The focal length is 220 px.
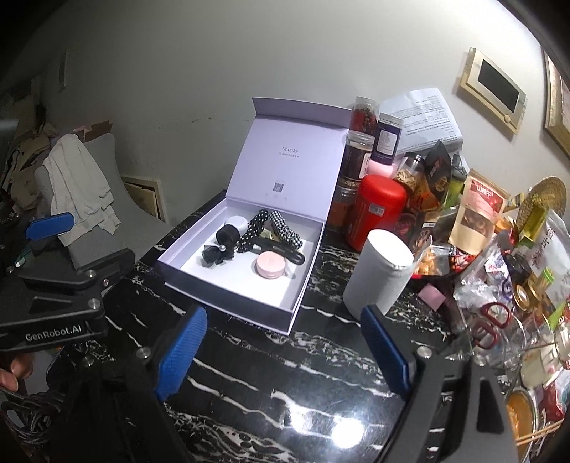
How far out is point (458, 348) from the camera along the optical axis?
0.209 m

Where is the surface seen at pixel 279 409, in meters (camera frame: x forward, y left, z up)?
(0.210, 0.004, -0.196)

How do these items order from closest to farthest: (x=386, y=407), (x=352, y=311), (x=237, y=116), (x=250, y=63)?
(x=386, y=407) < (x=352, y=311) < (x=250, y=63) < (x=237, y=116)

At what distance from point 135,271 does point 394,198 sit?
19.82 inches

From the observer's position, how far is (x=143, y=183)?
2.909 ft

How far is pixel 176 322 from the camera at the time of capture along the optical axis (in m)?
0.285

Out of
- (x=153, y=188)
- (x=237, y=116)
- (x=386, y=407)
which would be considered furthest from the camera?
(x=153, y=188)

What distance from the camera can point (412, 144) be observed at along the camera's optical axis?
1.379 feet

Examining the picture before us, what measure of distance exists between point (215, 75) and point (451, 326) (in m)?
0.907

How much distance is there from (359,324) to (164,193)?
950mm

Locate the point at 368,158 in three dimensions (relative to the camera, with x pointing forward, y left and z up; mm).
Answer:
(414, -181, 187)

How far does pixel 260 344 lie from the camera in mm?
279

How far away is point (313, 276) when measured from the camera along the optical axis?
38.9 centimetres

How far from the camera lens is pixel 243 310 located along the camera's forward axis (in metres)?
0.295

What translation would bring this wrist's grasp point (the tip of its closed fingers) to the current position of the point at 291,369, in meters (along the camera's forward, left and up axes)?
(0.126, -0.010, -0.125)

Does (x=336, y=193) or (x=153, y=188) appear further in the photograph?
(x=153, y=188)

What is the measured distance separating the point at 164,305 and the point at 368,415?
13.33 inches

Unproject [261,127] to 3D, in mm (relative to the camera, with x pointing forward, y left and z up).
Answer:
(455, 50, 276)

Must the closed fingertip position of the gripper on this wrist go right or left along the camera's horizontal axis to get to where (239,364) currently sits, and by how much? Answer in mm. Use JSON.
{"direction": "left", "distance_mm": 57}

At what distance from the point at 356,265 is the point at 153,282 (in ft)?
1.112

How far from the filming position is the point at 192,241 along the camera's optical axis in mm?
378

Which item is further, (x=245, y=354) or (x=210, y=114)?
(x=210, y=114)

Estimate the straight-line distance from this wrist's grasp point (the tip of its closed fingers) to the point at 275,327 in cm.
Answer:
18.5

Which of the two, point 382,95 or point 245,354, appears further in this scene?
point 382,95

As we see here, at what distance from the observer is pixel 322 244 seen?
18.26 inches

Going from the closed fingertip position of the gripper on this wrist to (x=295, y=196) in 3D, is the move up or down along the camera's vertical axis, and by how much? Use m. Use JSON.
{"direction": "up", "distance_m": 0.136}

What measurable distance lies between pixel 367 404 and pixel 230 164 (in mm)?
745
